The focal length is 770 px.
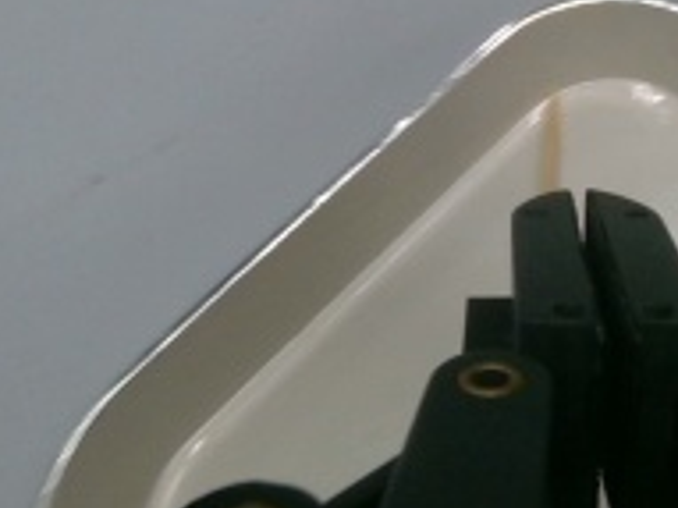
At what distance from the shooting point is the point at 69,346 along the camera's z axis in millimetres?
161

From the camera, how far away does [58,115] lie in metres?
0.190

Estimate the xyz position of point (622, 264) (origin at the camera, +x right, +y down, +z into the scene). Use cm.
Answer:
(3.1, 0.1, 8.0)

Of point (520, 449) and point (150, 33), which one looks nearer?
point (520, 449)

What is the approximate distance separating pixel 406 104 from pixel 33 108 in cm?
8.7

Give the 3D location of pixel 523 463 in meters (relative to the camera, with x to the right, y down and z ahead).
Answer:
(0.014, 0.016, 0.060)

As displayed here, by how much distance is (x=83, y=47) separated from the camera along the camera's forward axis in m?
0.198

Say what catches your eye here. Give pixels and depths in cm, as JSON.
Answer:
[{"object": "tray", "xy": [331, 190], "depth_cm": 13.8}]

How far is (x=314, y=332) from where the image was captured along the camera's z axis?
0.146m

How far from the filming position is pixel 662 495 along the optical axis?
7.3 cm

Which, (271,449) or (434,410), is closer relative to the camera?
(434,410)

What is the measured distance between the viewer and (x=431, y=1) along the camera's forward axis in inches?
7.02

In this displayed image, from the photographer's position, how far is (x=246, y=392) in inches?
5.68

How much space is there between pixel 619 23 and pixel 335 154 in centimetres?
6.4

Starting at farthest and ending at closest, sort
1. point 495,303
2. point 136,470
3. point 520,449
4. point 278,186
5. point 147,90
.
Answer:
point 147,90, point 278,186, point 136,470, point 495,303, point 520,449

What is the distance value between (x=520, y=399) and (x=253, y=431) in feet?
0.268

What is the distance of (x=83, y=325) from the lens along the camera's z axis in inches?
6.40

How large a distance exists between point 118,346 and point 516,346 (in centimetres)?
10.0
